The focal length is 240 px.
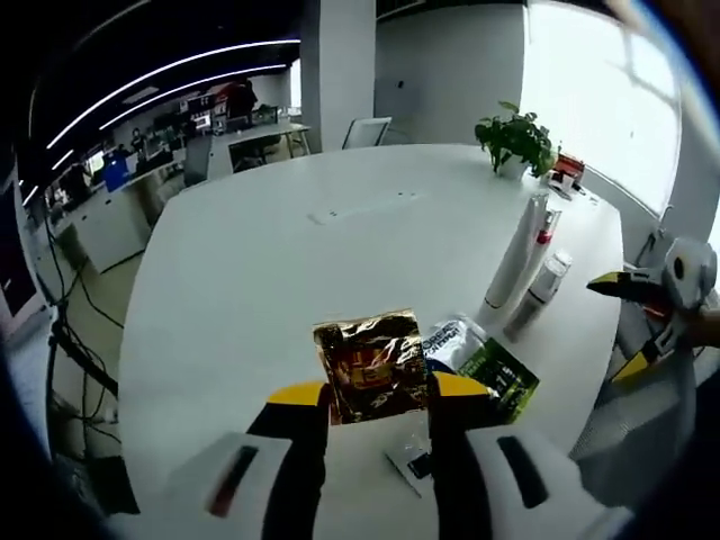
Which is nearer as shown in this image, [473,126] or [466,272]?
[466,272]

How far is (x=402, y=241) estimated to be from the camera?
43.7 cm

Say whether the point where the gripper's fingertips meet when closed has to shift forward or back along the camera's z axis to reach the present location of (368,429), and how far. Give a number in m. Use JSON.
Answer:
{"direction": "forward", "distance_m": 0.072}

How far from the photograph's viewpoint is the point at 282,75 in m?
4.031

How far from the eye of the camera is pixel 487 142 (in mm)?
842

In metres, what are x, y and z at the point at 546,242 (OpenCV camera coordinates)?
(0.228, -0.033, 0.232)

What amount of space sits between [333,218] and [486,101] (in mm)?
2592

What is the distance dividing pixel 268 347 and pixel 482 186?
78.3 centimetres

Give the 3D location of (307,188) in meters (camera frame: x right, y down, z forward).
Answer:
(-0.162, -0.229, 0.638)

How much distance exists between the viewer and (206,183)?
0.759 meters

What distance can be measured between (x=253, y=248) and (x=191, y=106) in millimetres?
4998

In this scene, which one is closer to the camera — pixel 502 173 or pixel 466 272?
pixel 466 272

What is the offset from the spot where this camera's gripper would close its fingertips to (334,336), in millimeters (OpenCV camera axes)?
(-14, -12, 6)

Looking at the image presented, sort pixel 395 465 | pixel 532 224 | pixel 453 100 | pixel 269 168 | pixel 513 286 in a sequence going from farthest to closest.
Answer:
pixel 453 100 → pixel 269 168 → pixel 513 286 → pixel 532 224 → pixel 395 465

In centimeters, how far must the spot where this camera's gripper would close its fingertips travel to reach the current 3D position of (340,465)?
14.2

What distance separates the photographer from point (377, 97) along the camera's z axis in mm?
2964

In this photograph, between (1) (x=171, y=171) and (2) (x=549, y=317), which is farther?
(1) (x=171, y=171)

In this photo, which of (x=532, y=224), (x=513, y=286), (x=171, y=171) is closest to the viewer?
(x=532, y=224)

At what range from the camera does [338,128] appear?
2.485 m

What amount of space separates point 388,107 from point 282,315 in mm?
3615

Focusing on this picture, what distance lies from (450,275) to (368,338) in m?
0.278

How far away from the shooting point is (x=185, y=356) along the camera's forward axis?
238mm

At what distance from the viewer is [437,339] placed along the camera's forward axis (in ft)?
0.897

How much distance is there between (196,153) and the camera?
4.516 ft

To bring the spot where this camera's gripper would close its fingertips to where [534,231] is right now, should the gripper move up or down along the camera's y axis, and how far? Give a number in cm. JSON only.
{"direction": "up", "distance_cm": 9.0}

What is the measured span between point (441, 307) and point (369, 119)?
1106 millimetres

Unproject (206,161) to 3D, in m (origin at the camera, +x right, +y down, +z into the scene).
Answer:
(-1.192, -0.809, 1.363)
